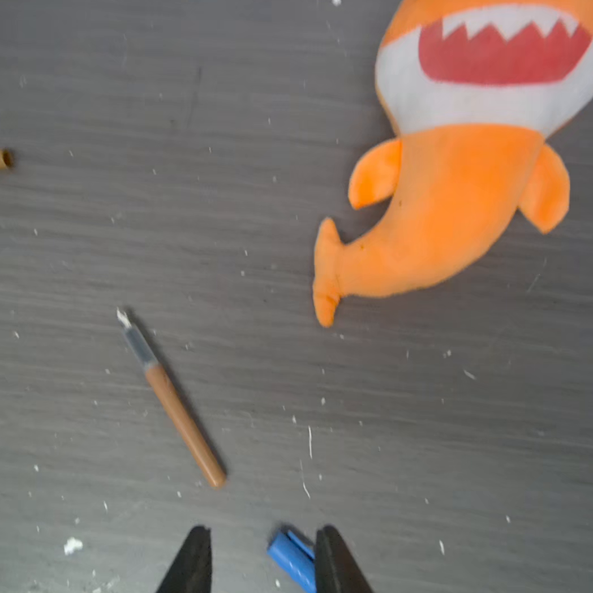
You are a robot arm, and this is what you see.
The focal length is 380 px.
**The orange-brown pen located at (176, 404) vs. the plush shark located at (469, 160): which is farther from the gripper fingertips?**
The plush shark.

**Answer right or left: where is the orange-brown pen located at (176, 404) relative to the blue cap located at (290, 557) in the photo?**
Left.

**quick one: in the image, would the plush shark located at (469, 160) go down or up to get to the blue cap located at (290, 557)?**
Down.

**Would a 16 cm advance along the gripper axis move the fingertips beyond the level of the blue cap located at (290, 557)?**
Yes.

